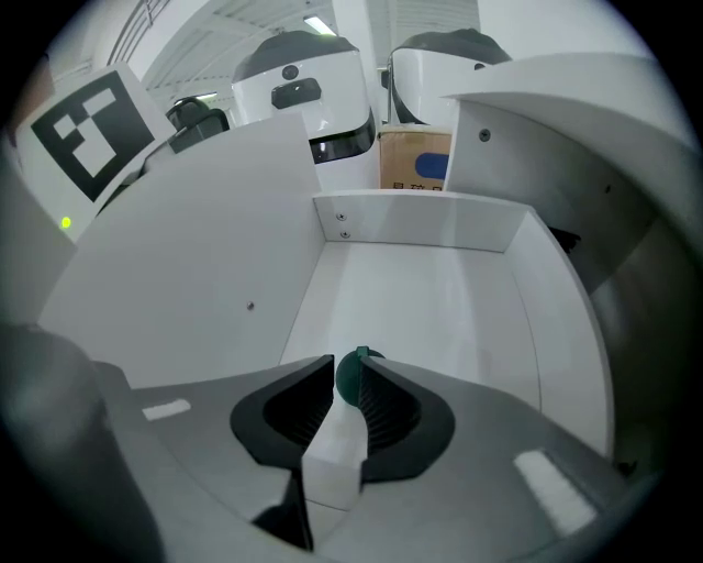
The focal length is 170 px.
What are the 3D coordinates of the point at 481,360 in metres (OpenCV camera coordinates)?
(0.137, 0.086, 0.134)

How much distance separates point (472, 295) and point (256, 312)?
0.777ft

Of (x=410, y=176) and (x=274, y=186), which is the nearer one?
(x=274, y=186)

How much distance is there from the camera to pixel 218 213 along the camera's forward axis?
0.283 ft

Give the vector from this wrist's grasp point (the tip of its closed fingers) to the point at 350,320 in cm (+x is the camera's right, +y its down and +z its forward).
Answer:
(0.9, -0.3, 7.9)

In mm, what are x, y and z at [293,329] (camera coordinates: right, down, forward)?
(-65, 62, 186)

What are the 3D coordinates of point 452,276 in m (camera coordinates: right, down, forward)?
(0.135, -0.001, 0.197)

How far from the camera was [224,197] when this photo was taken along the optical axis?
8.9 centimetres

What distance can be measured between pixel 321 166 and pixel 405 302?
62.8 cm

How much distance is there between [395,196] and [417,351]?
177 mm

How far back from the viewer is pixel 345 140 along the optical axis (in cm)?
51.6

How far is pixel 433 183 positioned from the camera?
0.401 metres

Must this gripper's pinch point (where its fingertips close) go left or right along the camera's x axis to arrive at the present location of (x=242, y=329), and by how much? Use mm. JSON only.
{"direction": "left", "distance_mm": 76}

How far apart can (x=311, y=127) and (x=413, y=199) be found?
564 millimetres

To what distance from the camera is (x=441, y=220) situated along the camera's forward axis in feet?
0.640

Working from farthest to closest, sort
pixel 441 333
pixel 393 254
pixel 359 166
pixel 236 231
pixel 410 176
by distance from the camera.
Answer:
pixel 359 166 → pixel 410 176 → pixel 393 254 → pixel 441 333 → pixel 236 231

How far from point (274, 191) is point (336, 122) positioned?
0.574 metres

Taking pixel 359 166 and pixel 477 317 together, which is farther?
pixel 359 166

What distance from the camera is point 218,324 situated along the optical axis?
0.302 feet

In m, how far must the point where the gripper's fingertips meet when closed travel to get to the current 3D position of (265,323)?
0.079

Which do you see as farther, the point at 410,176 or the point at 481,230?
the point at 410,176

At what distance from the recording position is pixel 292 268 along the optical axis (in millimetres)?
182

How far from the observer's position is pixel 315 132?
18.91 inches

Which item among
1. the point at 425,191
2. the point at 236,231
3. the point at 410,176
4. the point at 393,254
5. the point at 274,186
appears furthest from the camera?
the point at 410,176

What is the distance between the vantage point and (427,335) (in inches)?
6.32

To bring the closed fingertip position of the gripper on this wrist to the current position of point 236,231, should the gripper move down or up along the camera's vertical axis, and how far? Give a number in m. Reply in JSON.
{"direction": "up", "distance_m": 0.086}

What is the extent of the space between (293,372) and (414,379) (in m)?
0.062
